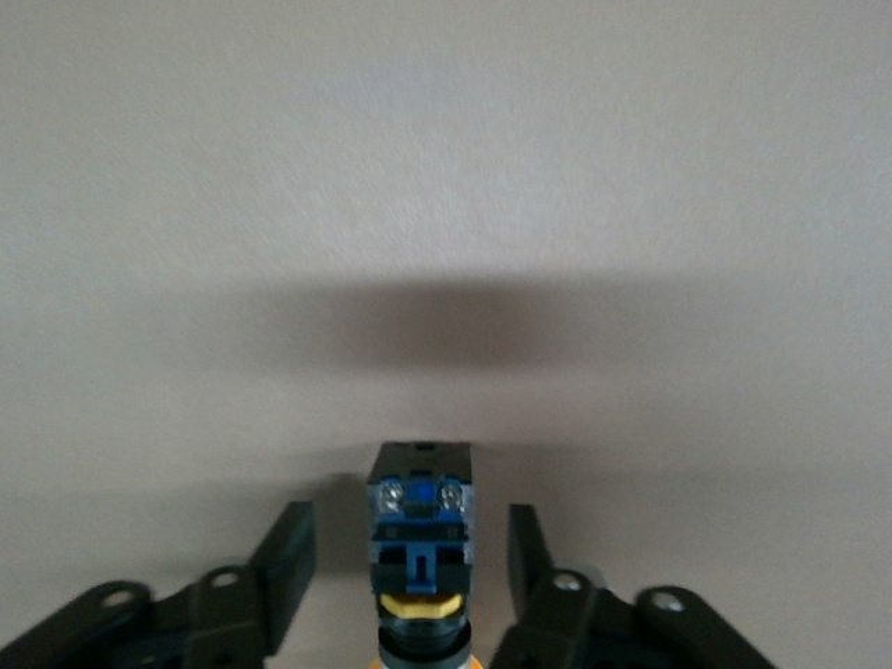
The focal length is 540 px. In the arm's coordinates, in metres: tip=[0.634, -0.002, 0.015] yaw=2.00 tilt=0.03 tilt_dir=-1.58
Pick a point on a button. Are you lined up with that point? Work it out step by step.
Button: at (421, 535)
Where the gripper would land: (414, 532)
Gap right in the image ≈ 0.005 m
Gap up in the image ≈ 0.008 m
Image right, in the arm's axes = (cos(yaw), sin(yaw)) = (cos(2.00), sin(2.00)) = (-0.416, 0.909)
Image up, in the arm's axes = (-sin(yaw), cos(yaw)) = (-0.909, -0.416)
Move = gap right × image right + gap up × image up = 0.005 × (-0.416, 0.909) + 0.008 × (-0.909, -0.416) = (-0.009, 0.001) m
New position = tip + move = (0.634, -0.002) + (-0.009, 0.001) = (0.625, -0.001) m
Length of the move = √((-0.009)² + 0.001²) = 0.009 m
Lined up (within 0.02 m)? 0.009 < 0.02, so yes
